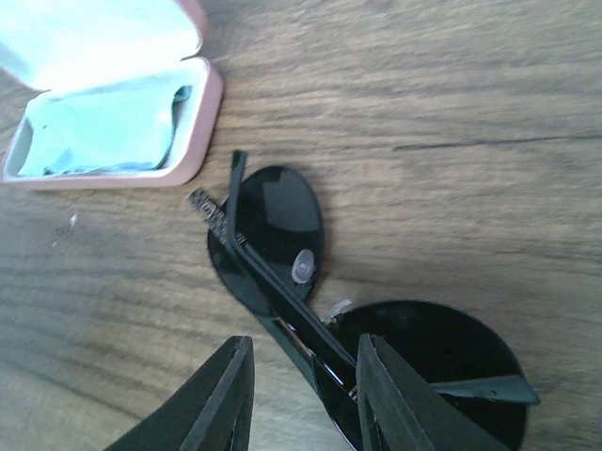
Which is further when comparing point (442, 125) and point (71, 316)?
point (71, 316)

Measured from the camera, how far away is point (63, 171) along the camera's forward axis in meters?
0.218

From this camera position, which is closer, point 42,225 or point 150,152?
point 150,152

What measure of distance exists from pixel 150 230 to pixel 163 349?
0.199ft

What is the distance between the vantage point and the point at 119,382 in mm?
165

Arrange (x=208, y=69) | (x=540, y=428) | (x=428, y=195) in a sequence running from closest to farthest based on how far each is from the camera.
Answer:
(x=540, y=428) < (x=428, y=195) < (x=208, y=69)

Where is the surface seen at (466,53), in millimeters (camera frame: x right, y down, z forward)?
(66, -68, 144)

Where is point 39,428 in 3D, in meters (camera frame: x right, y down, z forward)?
(-0.126, 0.099, 0.176)

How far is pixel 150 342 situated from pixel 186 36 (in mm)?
152

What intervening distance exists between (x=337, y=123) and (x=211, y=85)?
0.071 m

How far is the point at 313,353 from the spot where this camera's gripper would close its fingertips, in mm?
34

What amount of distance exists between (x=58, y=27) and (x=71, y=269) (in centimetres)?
14.0

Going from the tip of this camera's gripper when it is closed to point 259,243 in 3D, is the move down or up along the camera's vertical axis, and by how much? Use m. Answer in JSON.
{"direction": "up", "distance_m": 0.027}

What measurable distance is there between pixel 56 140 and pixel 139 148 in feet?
0.265

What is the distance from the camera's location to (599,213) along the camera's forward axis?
10.9cm

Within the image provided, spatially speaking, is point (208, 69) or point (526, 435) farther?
point (208, 69)

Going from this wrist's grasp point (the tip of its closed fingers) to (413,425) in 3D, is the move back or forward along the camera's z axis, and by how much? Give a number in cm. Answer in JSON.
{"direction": "back", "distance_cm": 3.7}

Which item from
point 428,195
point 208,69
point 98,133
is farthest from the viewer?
point 98,133

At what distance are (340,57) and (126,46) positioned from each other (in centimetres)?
12.8

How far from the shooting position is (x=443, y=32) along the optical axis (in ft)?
0.496

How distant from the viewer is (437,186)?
132 mm

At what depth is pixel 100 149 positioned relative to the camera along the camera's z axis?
0.219 metres

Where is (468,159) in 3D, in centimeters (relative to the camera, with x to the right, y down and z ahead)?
(6.1, -2.4, 13.0)

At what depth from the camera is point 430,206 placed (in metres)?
0.131

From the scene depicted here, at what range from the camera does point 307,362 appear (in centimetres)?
13.0

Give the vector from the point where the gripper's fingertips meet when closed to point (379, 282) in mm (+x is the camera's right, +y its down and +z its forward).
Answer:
(27, -14, 35)

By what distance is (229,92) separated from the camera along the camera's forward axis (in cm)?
19.5
